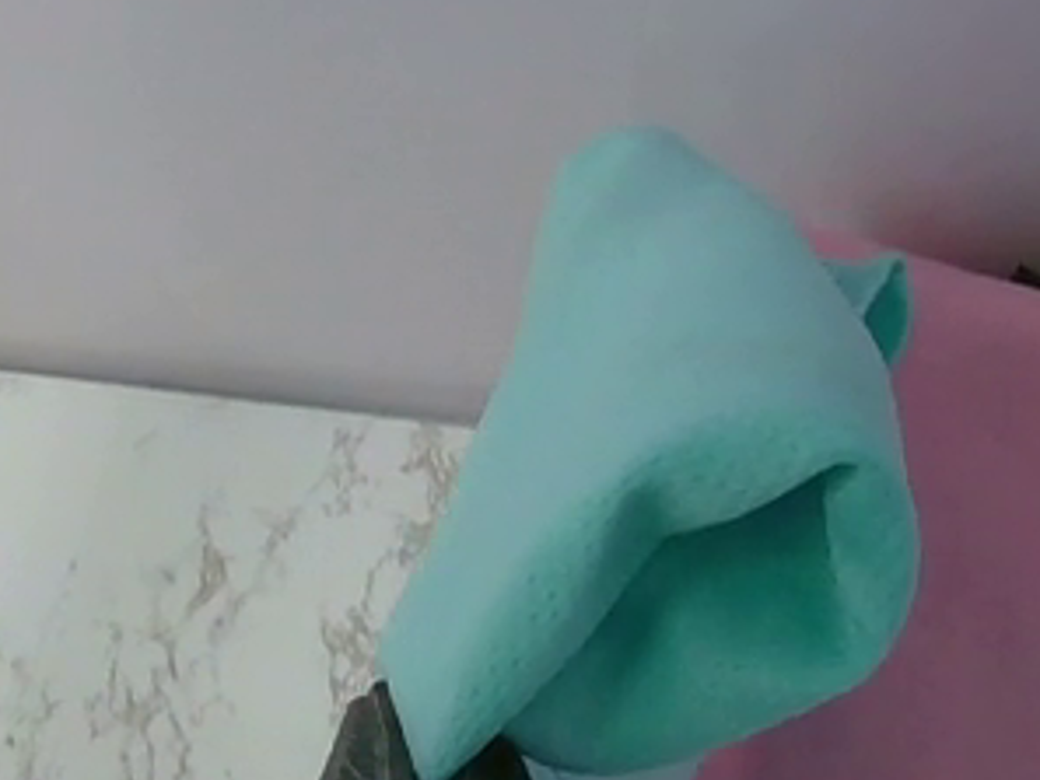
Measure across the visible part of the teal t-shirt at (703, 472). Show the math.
True size ≈ 6.1 cm
Edges: (590, 772), (794, 232)
Apparent size = sqrt((794 - 590)^2 + (772 - 232)^2) = 577 px
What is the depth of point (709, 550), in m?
0.132
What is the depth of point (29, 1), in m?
0.403
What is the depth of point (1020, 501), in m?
0.337
